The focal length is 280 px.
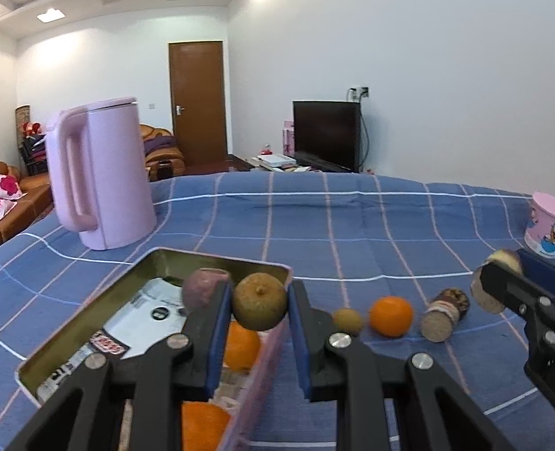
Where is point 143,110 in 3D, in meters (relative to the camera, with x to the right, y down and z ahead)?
(-1.986, -1.726, 3.484)

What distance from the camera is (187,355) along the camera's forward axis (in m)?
0.071

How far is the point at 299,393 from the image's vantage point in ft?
0.544

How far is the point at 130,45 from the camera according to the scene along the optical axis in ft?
9.850

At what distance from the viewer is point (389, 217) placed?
1.308 ft

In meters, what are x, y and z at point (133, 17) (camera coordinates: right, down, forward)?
(-2.127, -3.176, 2.824)

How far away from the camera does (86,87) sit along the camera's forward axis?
2.919 meters

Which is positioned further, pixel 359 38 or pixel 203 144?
pixel 203 144

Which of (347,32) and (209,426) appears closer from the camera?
(209,426)

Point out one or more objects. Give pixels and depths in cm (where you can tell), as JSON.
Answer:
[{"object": "purple fruit", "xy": [202, 289], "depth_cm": 20.5}, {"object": "pink tin", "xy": [218, 259], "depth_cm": 24.7}, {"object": "tall pink kettle", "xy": [101, 178], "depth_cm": 30.8}, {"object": "small brown fruit", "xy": [347, 320], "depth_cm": 20.7}, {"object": "pink cartoon cup", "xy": [549, 225]}, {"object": "round brown-green fruit", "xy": [260, 302], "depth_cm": 10.8}]

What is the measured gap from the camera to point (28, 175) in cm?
249.6

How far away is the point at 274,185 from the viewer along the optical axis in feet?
1.425

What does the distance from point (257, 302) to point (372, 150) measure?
1716 mm

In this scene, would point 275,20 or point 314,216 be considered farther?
point 275,20

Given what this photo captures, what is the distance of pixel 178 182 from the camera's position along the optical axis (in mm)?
461

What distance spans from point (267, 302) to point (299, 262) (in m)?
0.217

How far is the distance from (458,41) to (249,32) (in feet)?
9.207

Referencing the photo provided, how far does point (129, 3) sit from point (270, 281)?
4525 millimetres
